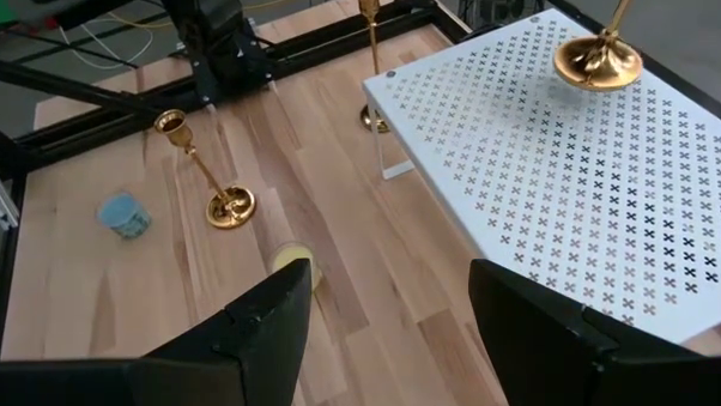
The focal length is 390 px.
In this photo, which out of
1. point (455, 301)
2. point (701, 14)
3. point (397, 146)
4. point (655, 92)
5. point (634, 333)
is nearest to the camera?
point (634, 333)

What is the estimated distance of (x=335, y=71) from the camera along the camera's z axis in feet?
2.180

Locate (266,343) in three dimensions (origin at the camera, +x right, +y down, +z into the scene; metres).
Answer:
(-0.016, 0.025, 0.067)

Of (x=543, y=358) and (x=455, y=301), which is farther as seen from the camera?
(x=455, y=301)

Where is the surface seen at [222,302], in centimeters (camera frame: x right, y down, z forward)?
(-16.0, 11.5, 44.4)

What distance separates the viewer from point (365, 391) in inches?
14.66

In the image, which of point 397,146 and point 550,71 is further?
point 397,146

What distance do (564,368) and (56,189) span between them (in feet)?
2.377

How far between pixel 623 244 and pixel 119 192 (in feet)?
2.026

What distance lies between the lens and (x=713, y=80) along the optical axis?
5.877ft

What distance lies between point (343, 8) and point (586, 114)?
1.904ft

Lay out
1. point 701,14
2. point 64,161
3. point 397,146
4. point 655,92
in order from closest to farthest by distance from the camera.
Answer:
point 655,92
point 397,146
point 64,161
point 701,14

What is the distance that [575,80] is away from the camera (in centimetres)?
32.5

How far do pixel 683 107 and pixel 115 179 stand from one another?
69.6cm

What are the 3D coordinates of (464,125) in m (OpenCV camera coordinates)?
(0.091, -0.069, 0.343)

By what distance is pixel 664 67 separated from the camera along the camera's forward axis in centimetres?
188.0

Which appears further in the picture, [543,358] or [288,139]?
[288,139]

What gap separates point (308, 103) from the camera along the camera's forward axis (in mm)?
624

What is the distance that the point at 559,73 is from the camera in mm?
333

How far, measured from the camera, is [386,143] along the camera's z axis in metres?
0.555

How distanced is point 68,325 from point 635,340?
0.565m

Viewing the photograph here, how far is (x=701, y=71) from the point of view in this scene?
1.837 m

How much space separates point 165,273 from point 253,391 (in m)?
0.474
